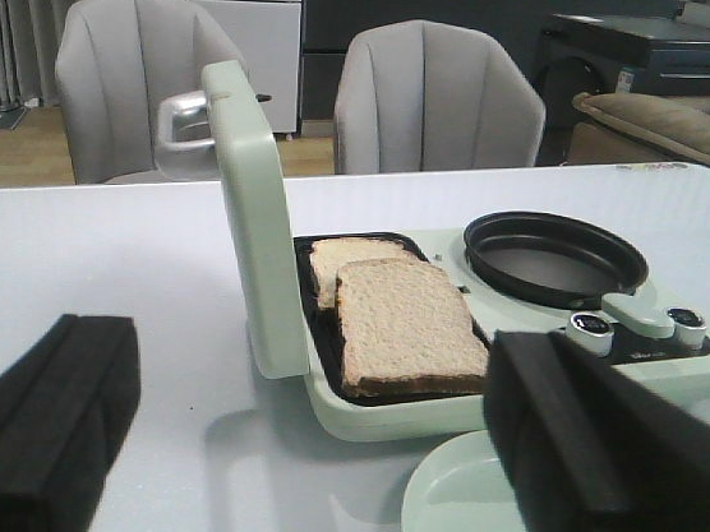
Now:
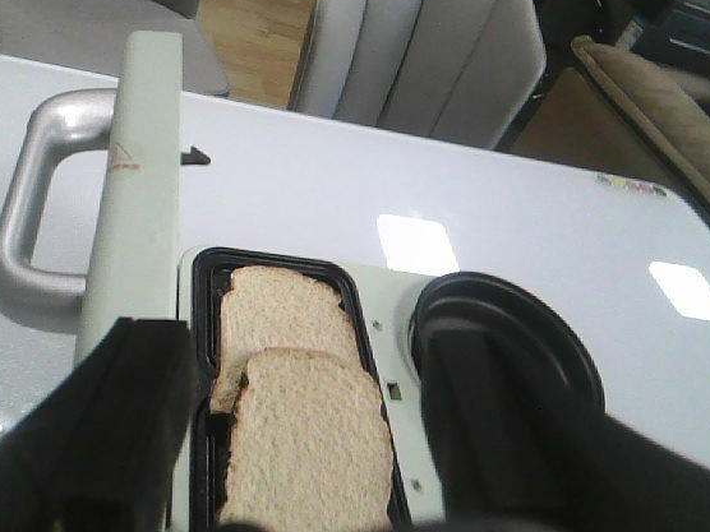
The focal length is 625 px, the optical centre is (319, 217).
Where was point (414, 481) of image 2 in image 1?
[496, 330]
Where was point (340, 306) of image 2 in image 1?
[403, 249]
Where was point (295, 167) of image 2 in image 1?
[348, 205]
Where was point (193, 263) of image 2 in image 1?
hidden
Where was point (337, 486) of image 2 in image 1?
[427, 325]
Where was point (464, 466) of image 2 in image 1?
on the gripper
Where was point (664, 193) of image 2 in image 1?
[685, 166]
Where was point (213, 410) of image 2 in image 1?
[322, 308]
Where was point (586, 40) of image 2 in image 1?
[584, 95]
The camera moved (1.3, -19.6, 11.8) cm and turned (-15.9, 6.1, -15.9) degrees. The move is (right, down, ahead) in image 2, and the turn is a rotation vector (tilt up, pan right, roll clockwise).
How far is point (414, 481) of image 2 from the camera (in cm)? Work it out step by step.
Match in image 1: (496, 330)
Lens distortion: small
With the camera's turn undone = (496, 330) rotated by (15.9, -6.1, 15.9) degrees = (411, 190)
Disparity in y = 190 − 481 = -291 px
Pixels from centre = 190 − 217 = -27 px
Depth = (focal length × move down − pixels from centre × move ahead) / disparity = (625 × (-19.6) − (-27) × 11.8) / (-291) = (-12250 − (-318.6)) / (-291) = -11931.4 / (-291) = 41.0 cm
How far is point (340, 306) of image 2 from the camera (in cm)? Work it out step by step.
Match in image 1: (403, 249)
Lens distortion: small
With the camera's turn undone = (403, 249) rotated by (15.9, -6.1, 15.9) degrees = (350, 89)
Disparity in y = 89 − 306 = -217 px
Pixels from centre = 89 − 217 = -128 px
Depth = (focal length × move down − pixels from centre × move ahead) / disparity = (625 × (-19.6) − (-128) × 11.8) / (-217) = (-12250 − (-1510.4)) / (-217) = -10739.6 / (-217) = 49.5 cm
